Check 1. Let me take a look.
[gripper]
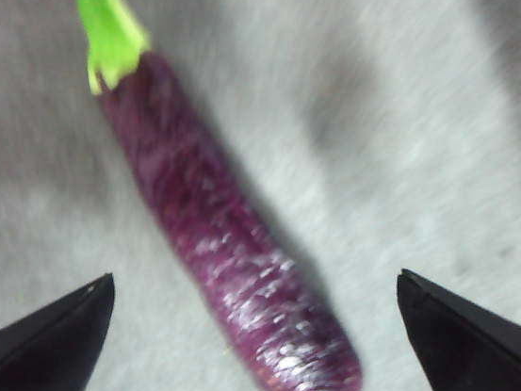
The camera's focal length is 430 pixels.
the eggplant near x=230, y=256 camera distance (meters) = 0.150
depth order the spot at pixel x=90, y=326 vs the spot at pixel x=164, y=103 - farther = spot at pixel x=164, y=103
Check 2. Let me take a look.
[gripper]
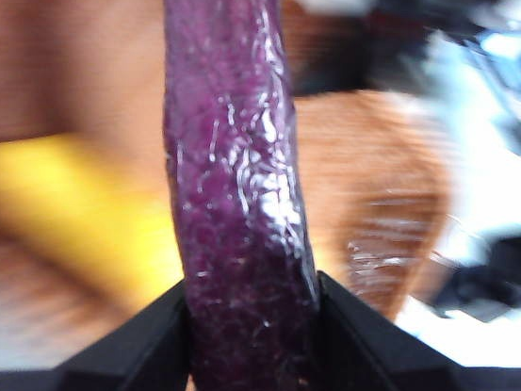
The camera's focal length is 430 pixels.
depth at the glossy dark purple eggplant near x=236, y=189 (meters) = 0.100
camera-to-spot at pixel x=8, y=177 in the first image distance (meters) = 0.159
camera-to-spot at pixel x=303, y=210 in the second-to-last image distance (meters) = 0.185
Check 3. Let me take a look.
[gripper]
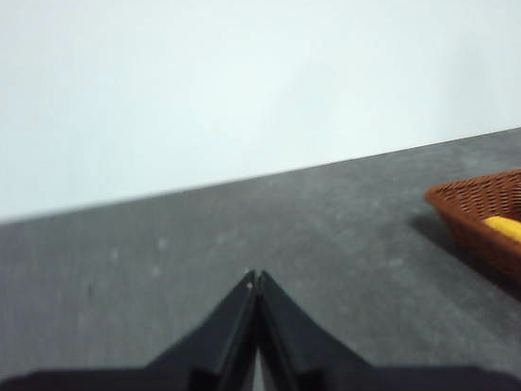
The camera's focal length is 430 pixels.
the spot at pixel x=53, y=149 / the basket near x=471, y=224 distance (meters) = 0.593
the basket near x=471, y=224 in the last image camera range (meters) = 0.475
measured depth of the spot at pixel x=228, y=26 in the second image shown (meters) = 0.101
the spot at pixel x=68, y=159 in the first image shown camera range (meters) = 0.163
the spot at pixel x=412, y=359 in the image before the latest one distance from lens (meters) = 0.080
